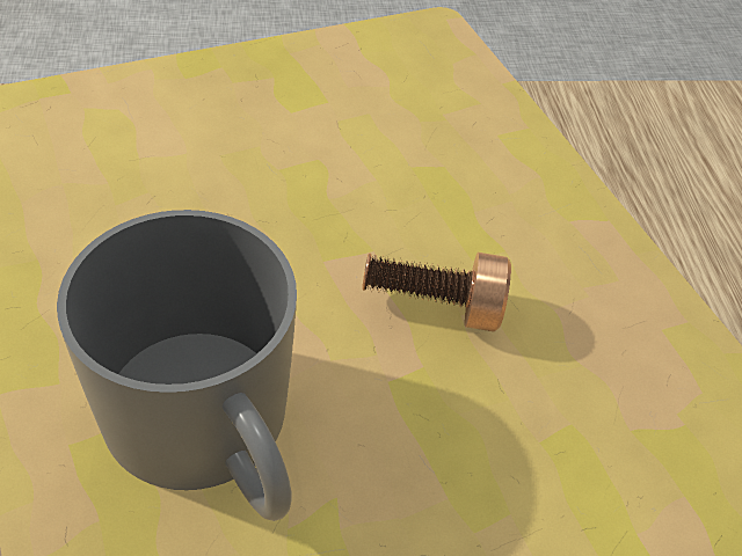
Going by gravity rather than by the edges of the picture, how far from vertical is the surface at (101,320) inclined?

Roughly 3 deg.

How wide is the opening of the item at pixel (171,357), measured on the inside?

Roughly 8.4 centimeters.

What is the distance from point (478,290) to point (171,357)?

Roughly 14.9 centimeters.

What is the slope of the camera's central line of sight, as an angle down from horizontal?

Roughly 49 deg.

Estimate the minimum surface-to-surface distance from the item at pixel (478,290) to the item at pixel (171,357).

Roughly 5.5 centimeters.

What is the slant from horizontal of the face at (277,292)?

Roughly 88 deg.

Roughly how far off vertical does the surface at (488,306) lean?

Roughly 28 deg.

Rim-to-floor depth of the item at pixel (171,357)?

Roughly 7.8 centimeters.

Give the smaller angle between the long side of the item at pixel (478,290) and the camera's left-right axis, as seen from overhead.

Roughly 9 deg.

